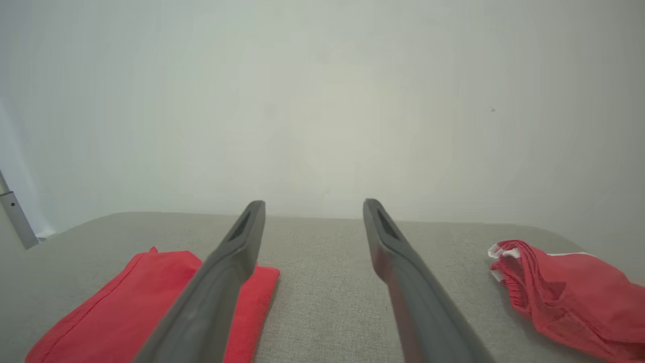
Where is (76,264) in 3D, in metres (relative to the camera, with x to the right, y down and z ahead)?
(-0.407, 0.107, 0.397)

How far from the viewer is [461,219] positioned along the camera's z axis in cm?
60.4

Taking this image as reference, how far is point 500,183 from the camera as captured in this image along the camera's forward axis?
55.7 cm

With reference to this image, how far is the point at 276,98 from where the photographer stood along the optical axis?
60.3 cm

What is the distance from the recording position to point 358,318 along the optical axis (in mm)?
267

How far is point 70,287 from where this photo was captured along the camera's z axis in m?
0.342

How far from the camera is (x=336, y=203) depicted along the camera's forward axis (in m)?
0.662

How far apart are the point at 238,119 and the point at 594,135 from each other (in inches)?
31.45

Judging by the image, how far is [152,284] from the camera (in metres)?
0.286

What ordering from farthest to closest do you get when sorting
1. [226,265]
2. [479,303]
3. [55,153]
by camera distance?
[55,153]
[479,303]
[226,265]

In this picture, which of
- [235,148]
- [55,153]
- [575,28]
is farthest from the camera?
[55,153]

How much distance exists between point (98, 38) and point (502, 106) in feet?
3.394

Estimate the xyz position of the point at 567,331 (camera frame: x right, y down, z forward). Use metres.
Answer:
(0.216, 0.116, 0.206)

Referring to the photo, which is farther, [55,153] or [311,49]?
[55,153]

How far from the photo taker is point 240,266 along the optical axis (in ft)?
0.275

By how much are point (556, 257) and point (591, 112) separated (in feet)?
1.339

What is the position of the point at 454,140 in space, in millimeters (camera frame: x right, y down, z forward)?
(295, -133, 550)

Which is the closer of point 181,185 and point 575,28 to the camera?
point 575,28

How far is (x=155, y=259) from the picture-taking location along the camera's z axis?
322mm

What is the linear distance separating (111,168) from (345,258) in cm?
85.7

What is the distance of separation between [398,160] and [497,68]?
0.263m

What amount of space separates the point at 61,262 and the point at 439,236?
2.131 ft

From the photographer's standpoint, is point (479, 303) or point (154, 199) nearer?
point (479, 303)
